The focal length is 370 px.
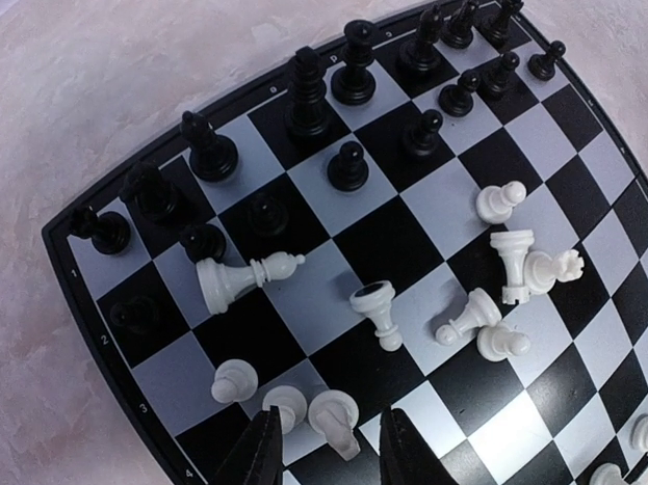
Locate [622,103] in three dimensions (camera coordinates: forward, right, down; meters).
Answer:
(0.176, 0.199, -0.094)

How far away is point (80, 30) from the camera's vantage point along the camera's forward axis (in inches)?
6.88

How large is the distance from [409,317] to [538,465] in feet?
0.31

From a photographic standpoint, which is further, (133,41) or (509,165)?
(133,41)

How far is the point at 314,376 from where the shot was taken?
0.418 feet

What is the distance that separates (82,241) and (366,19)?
182mm

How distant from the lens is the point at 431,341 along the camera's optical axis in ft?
0.43

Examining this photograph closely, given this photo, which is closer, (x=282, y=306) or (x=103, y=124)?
(x=282, y=306)

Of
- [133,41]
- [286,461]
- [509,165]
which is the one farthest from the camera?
[133,41]

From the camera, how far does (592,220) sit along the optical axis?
0.466 ft

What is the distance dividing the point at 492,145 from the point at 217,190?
4.62 inches

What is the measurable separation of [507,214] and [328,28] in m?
0.13

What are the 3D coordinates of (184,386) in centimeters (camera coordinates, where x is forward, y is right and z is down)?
(12.5, -5.3, 5.5)

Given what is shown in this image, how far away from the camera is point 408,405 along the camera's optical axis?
126 mm

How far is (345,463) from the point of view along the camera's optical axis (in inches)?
4.79

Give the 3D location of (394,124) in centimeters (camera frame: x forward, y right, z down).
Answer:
(14.6, 2.9, -4.9)

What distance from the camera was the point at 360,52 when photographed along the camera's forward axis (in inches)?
4.66

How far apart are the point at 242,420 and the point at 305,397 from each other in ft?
0.08

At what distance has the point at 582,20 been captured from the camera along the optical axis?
18.9 centimetres

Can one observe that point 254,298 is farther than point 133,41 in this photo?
No

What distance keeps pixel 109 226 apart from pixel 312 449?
0.375 ft

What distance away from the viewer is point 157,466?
13.3 cm

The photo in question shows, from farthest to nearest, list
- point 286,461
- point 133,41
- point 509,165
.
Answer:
point 133,41, point 509,165, point 286,461
